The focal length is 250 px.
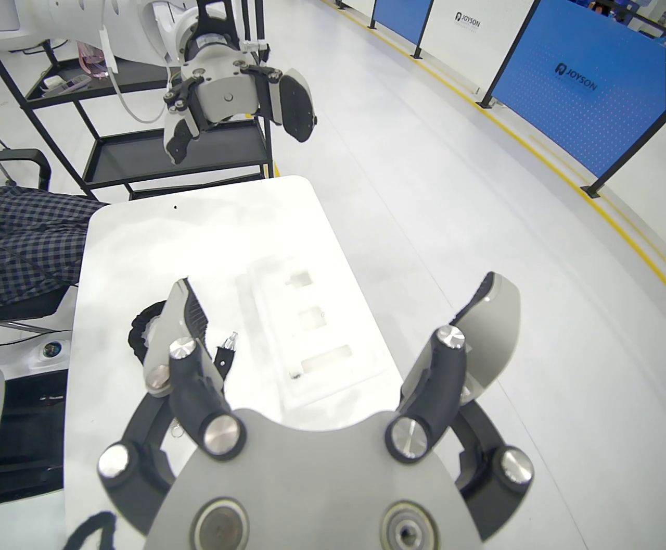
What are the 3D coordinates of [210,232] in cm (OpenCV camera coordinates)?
(-29.0, -8.3, 61.3)

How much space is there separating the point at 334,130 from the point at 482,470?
2091 millimetres

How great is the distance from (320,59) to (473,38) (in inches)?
61.05

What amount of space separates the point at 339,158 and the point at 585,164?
1.949 meters

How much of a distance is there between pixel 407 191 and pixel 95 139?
1.657m

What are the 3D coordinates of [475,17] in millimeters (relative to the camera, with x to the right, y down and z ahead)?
(1432, -2379, 2133)

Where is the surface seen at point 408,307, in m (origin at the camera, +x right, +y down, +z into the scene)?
(0.389, 0.199, 1.170)

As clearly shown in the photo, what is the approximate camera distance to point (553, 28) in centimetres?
160.5

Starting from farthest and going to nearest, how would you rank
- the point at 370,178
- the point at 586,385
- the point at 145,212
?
the point at 370,178 > the point at 586,385 > the point at 145,212

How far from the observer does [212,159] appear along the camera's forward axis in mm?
1028

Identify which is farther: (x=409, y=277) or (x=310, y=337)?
(x=409, y=277)

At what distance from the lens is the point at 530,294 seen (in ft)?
4.157

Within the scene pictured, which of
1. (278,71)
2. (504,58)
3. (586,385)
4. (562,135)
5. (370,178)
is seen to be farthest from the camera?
(504,58)

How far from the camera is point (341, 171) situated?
1.615 m

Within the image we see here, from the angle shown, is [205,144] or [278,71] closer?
[278,71]

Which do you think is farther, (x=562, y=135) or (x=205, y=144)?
(x=562, y=135)

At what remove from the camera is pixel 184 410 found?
63mm

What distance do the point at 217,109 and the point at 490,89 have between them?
3026mm

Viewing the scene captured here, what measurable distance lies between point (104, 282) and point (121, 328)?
0.414 feet

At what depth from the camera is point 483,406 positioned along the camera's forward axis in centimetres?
98.7

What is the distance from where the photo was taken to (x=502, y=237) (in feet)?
4.747

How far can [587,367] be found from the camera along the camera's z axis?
42.84 inches

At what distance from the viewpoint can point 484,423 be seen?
0.253 feet
